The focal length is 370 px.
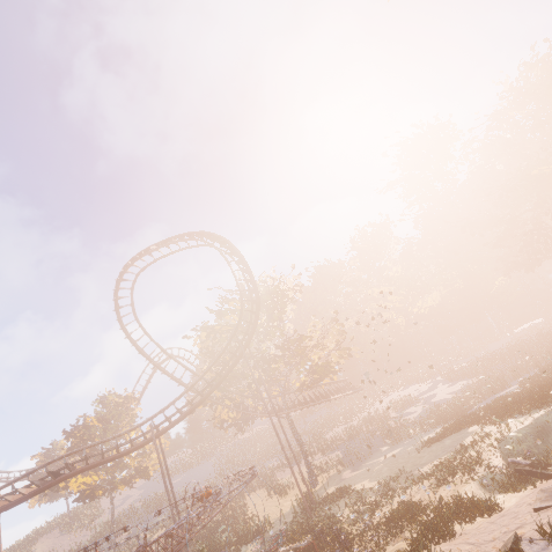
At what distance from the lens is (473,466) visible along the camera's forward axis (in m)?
15.6

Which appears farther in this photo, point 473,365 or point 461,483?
point 473,365

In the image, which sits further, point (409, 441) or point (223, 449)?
point (223, 449)

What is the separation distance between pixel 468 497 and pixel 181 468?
221 ft

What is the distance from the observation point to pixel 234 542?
85.3 ft

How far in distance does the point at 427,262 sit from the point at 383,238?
853cm

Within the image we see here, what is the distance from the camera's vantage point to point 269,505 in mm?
35807

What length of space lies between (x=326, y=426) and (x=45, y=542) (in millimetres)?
44088

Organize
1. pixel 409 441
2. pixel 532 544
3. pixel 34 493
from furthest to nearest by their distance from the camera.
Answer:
pixel 409 441 → pixel 34 493 → pixel 532 544

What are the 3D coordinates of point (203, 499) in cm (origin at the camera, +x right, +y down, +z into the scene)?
(-250, 750, 1339)

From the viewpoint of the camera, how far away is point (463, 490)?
14947 mm

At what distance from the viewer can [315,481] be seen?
1367 inches

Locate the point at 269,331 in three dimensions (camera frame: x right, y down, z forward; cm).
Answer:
(-78, 557, 3920)

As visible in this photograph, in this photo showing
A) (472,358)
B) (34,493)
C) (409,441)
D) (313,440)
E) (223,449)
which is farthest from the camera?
(223,449)

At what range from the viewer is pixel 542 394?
1829cm

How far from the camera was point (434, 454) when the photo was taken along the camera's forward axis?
23253mm

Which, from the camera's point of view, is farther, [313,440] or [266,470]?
[313,440]

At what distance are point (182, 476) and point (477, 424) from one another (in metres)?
56.7

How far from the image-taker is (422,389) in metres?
53.2

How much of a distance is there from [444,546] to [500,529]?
1.61 meters

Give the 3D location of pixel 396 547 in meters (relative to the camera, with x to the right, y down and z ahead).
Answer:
(3.80, 8.55, 12.77)

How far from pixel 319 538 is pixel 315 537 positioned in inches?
39.3

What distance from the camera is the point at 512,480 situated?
13.0 metres
